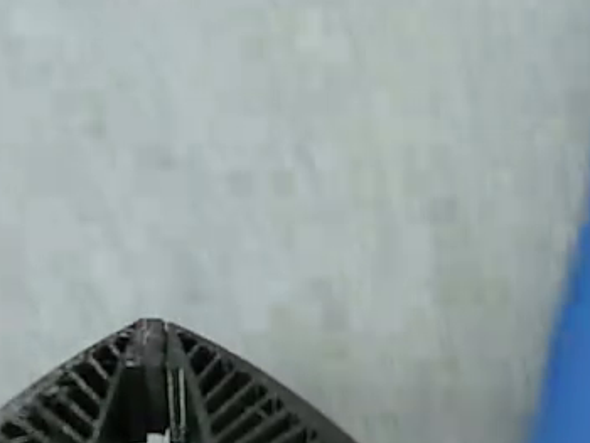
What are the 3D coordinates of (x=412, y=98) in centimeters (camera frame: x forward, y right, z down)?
(22.7, 3.3, -3.5)

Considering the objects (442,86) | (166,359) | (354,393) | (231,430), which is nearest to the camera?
(231,430)

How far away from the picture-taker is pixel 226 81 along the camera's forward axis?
222 millimetres

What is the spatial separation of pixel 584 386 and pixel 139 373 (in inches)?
4.02

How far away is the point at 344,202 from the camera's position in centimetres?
21.0

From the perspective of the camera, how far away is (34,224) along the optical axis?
19.4 cm

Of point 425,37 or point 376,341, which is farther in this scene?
point 425,37

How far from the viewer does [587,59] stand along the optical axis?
0.240 metres

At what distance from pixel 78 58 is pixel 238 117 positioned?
0.166 ft

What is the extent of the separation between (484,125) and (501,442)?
8.7cm

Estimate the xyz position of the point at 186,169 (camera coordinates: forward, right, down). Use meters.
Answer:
(0.208, -0.030, -0.014)

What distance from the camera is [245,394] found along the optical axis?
107 millimetres

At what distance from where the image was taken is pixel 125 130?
8.29 inches

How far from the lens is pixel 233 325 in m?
0.192

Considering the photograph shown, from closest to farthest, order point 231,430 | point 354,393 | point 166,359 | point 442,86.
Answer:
point 231,430, point 166,359, point 354,393, point 442,86

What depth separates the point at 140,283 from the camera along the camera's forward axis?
19.2 cm

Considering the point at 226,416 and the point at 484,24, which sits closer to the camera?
the point at 226,416

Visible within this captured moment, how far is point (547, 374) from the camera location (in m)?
0.189

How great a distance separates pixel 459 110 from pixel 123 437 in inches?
5.90

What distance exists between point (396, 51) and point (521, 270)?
0.073m

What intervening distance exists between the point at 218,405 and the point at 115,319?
85 mm

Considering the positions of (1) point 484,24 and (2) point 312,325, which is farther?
(1) point 484,24

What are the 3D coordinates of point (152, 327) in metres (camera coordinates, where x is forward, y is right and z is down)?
(0.129, -0.024, 0.018)
